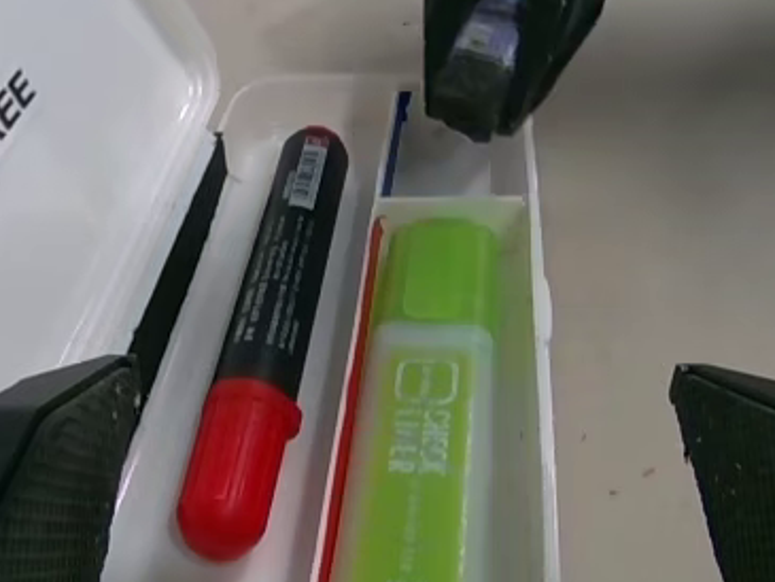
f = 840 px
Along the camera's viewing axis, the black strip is 8in out.
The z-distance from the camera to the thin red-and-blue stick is 6in.
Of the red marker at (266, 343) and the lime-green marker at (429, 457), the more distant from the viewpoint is the red marker.
